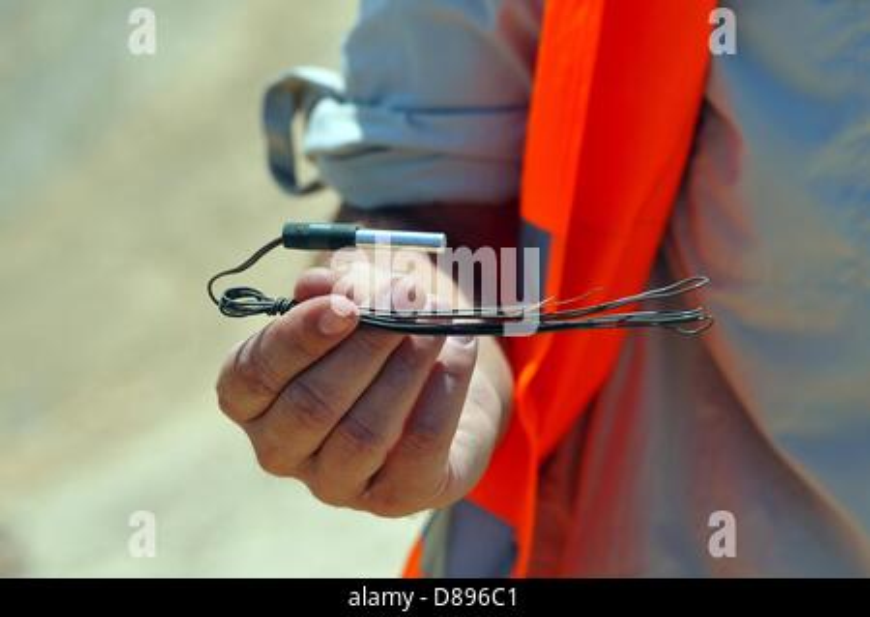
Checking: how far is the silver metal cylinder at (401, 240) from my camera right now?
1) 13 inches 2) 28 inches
2)
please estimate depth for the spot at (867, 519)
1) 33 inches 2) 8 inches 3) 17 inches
1)
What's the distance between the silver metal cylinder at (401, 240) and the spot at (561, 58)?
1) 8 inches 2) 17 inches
1)
